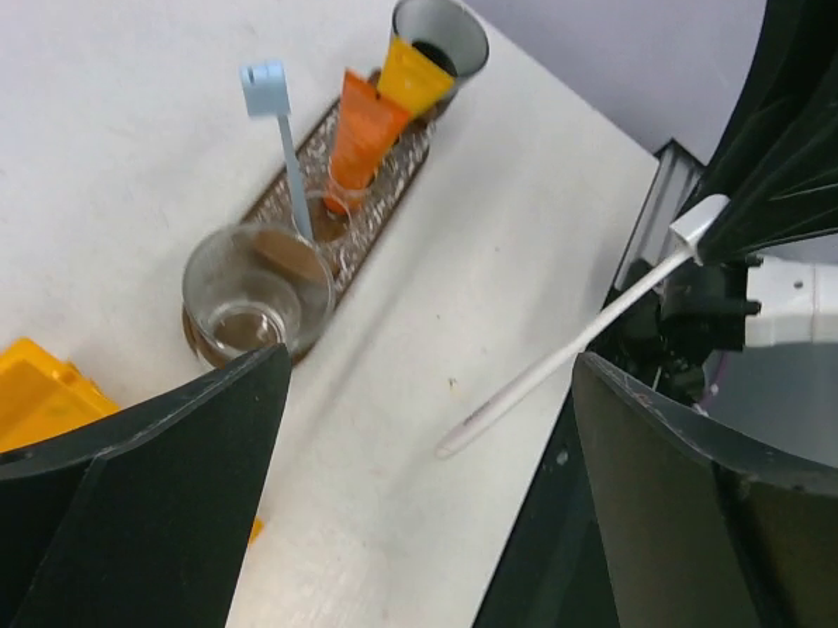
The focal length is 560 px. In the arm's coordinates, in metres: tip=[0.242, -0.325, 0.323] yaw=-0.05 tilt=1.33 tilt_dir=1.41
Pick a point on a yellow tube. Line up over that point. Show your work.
Yellow tube: at (414, 80)
Spot straight below the gripper: (277, 476)
Gap right in the picture ≈ 0.032 m
Gap up in the picture ≈ 0.233 m
Picture right, in the arm's axes = (cos(yaw), sin(yaw)) = (cos(-0.05), sin(-0.05)) = (0.999, -0.050)
Picture up, in the arm's axes = (-sin(yaw), cos(yaw)) = (0.050, 0.999)
Move = gap right * picture right + gap up * picture up = 0.032 * (0.999, -0.050) + 0.233 * (0.050, 0.999) = (0.044, 0.231) m
Goal = tip + move = (0.242, -0.325) + (0.044, 0.231) = (0.286, -0.094) m
Distance to move = sqrt(0.044^2 + 0.231^2) = 0.235 m
Lined up to begin with (within 0.02 m)? 0.235 >= 0.02, so no
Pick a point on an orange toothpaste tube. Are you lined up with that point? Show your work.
Orange toothpaste tube: at (373, 121)
Spot straight below the gripper: (277, 476)
Gap right in the picture ≈ 0.008 m
Gap up in the picture ≈ 0.194 m
Picture right, in the arm's axes = (cos(yaw), sin(yaw)) = (cos(-0.05), sin(-0.05)) = (0.999, -0.050)
Picture up, in the arm's axes = (-sin(yaw), cos(yaw)) = (0.050, 0.999)
Move = gap right * picture right + gap up * picture up = 0.008 * (0.999, -0.050) + 0.194 * (0.050, 0.999) = (0.018, 0.193) m
Goal = tip + move = (0.242, -0.325) + (0.018, 0.193) = (0.260, -0.132) m
Distance to move = sqrt(0.018^2 + 0.193^2) = 0.194 m
Lined up (within 0.02 m)? 0.194 >= 0.02, so no
